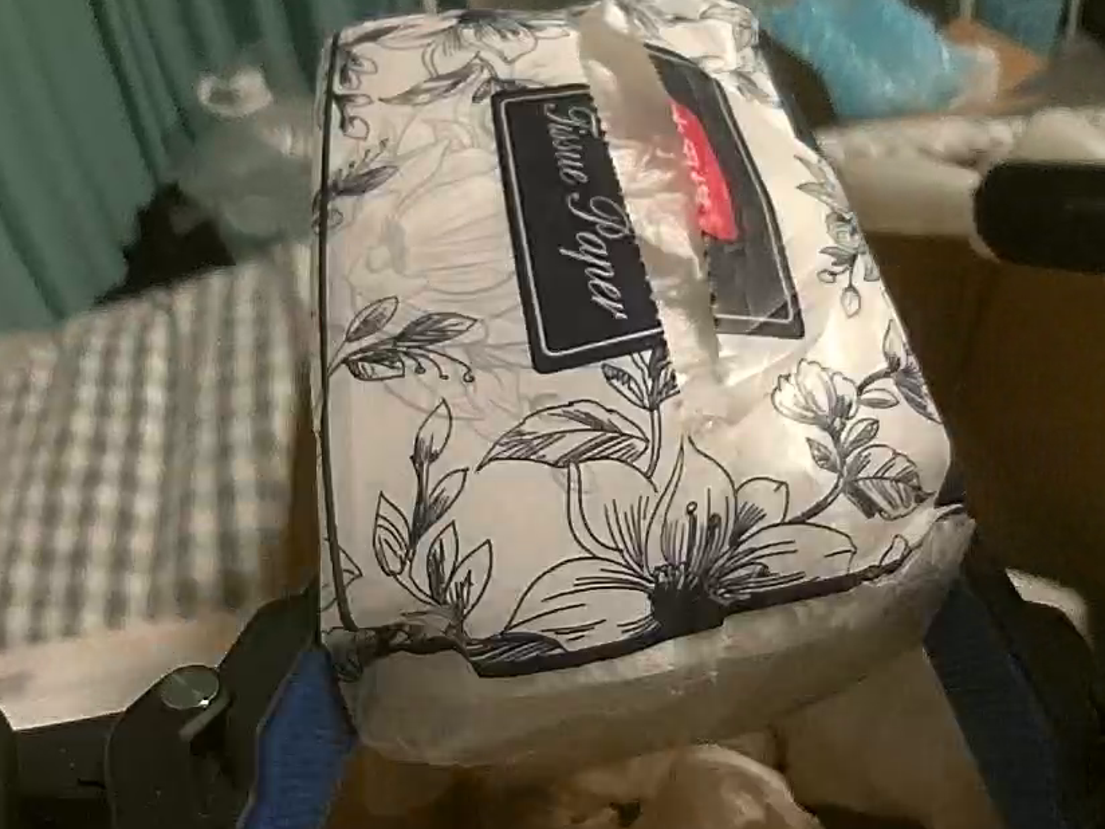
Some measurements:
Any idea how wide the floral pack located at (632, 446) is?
7.8 centimetres
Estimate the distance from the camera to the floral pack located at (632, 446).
9.5 centimetres
